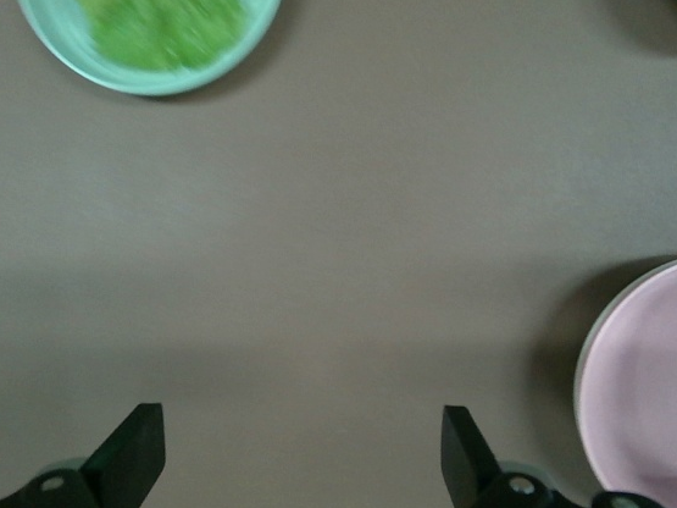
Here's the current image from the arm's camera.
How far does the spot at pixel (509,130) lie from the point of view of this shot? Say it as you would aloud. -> Thirty-five centimetres.
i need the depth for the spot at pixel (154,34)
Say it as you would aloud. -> Thirty-four centimetres.
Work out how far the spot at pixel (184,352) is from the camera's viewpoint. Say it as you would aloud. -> Thirty-seven centimetres.
